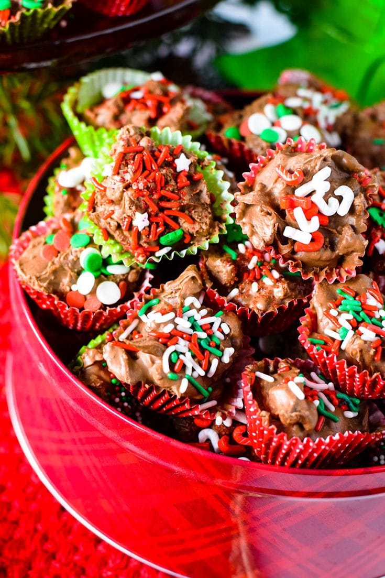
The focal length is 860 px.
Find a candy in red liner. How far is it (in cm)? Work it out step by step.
Pixel: (307, 208)
Edges: (264, 156), (356, 266)
Size in the image = sqrt((356 - 264)**2 + (266 - 156)**2) = 143 px
Physical size ~ 4.2 cm
Distance = focal length * physical size / size in the image = 860 * 4.2 / 143 = 25.3 cm
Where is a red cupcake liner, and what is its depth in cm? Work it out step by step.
Pixel: (362, 229)
Edges: (286, 140), (340, 282)
Size in the image = sqrt((340 - 286)**2 + (282 - 140)**2) = 152 px
Physical size ~ 4.5 cm
Distance = focal length * physical size / size in the image = 860 * 4.5 / 152 = 25.5 cm
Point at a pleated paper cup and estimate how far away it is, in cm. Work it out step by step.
Pixel: (60, 305)
Edges: (10, 247), (114, 321)
Size in the image = sqrt((114 - 10)**2 + (321 - 247)**2) = 128 px
Physical size ~ 4.0 cm
Distance = focal length * physical size / size in the image = 860 * 4.0 / 128 = 26.9 cm
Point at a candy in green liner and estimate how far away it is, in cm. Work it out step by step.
Pixel: (156, 197)
Edges: (81, 207), (229, 193)
Size in the image = sqrt((229 - 81)**2 + (207 - 193)**2) = 149 px
Physical size ~ 4.5 cm
Distance = focal length * physical size / size in the image = 860 * 4.5 / 149 = 26.0 cm
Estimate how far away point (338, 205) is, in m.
0.25
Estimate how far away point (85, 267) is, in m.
0.27
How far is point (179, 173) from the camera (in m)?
0.26
